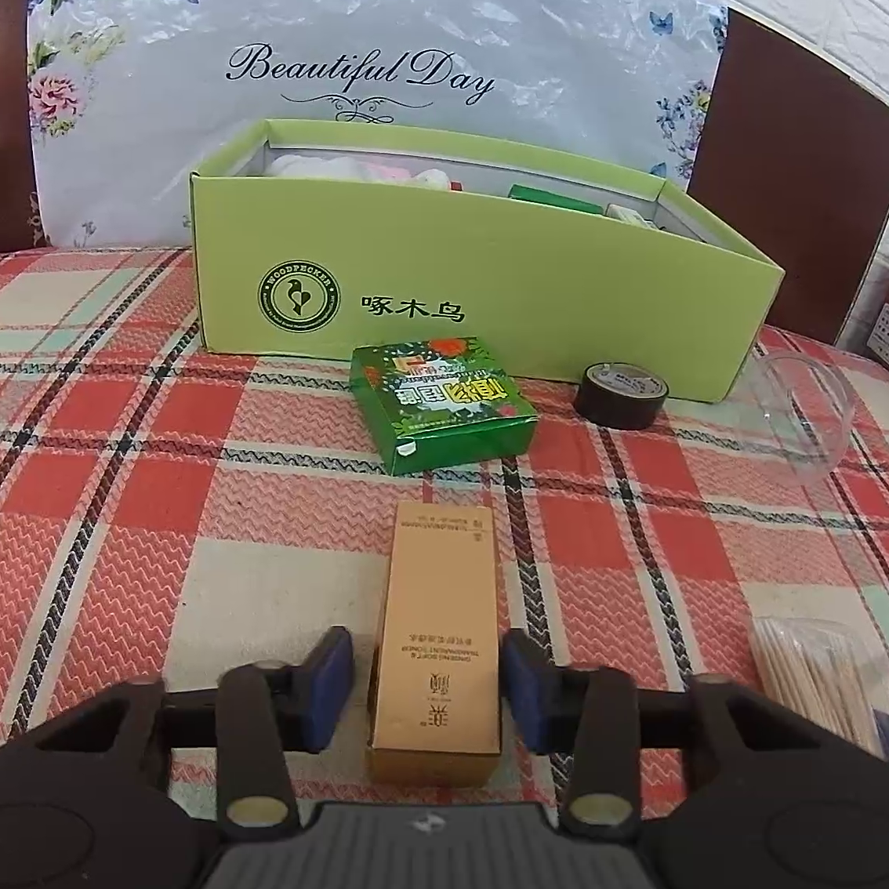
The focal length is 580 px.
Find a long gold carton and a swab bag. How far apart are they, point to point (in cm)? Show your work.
Long gold carton: pixel (440, 621), depth: about 14.3 cm
Swab bag: pixel (813, 676), depth: about 16.3 cm
Difference in the image plane: about 13.4 cm
Depth difference = 16.3 - 14.3 = 2.0 cm
Total distance = sqrt(difference in the image plane^2 + depth difference^2) = sqrt(13.4^2 + 2.0^2) = 13.5 cm
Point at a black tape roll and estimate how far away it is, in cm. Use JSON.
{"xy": [621, 393], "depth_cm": 25.2}
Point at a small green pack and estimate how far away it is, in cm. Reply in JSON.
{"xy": [444, 405], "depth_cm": 22.1}
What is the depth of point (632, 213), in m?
0.32
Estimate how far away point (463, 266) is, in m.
0.23
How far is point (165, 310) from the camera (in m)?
0.28
